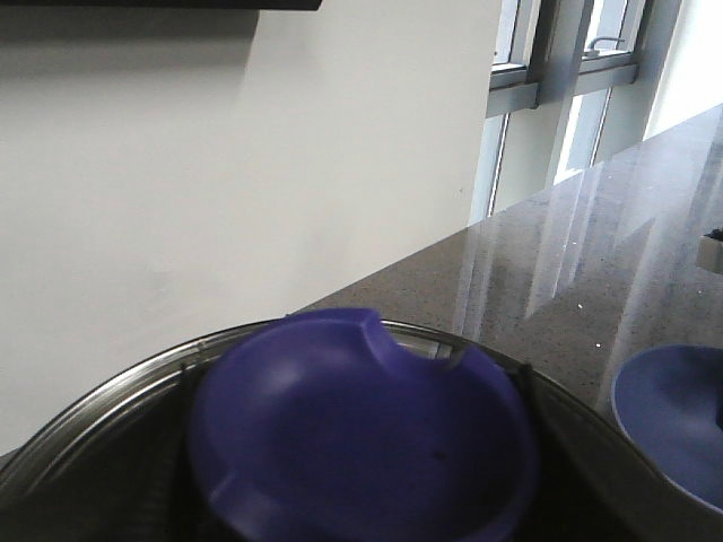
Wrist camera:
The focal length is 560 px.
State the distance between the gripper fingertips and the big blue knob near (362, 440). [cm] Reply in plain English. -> Distance from the fingertips to the big blue knob near (362, 440): 2.7cm.
